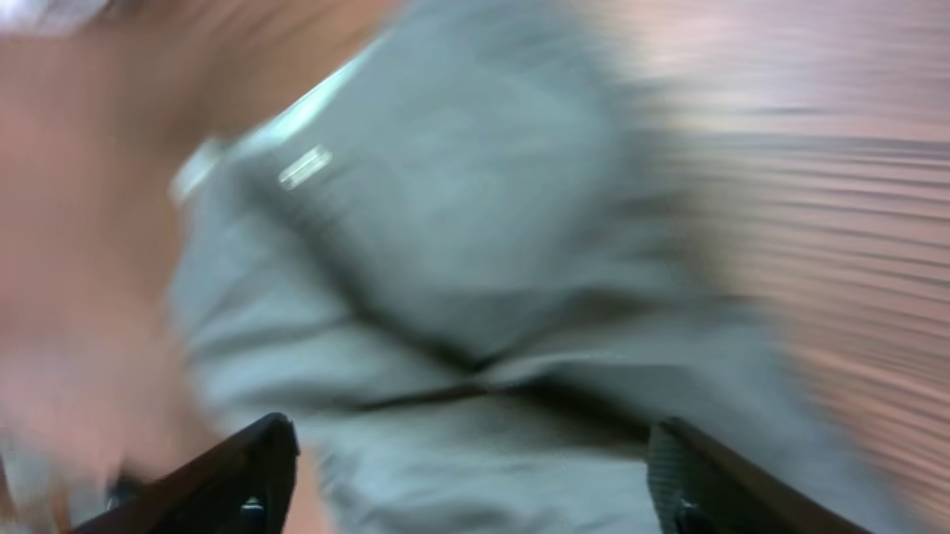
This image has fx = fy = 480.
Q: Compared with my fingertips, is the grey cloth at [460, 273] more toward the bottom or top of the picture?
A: top
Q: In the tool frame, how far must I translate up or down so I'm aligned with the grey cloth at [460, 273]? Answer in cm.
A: down: 7 cm
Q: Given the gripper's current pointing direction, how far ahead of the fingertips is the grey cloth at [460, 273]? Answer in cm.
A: 22 cm
